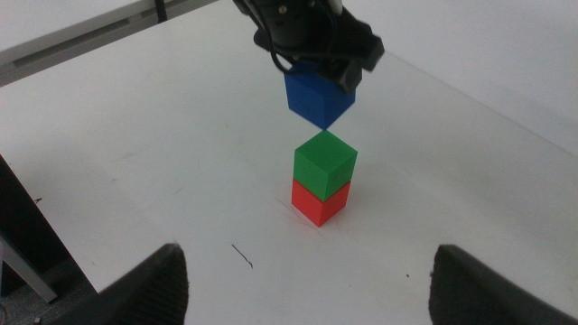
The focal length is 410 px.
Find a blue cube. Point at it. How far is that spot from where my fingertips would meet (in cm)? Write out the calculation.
Where the fingertips would meet: pixel (308, 274), depth ≈ 11.9 cm
Blue cube: pixel (317, 96), depth ≈ 38.0 cm
Ahead = object depth - fingertip depth = 38.0 - 11.9 = 26.1 cm
Right of the fingertips ≈ 2.5 cm
Down from the fingertips ≈ -9.6 cm
Distance = sqrt(ahead^2 + right^2 + down^2) = sqrt(26.1^2 + 2.5^2 + (-9.6)^2) = 27.9 cm
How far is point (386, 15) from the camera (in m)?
0.738
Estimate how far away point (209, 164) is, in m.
0.556
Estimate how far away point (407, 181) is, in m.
0.557
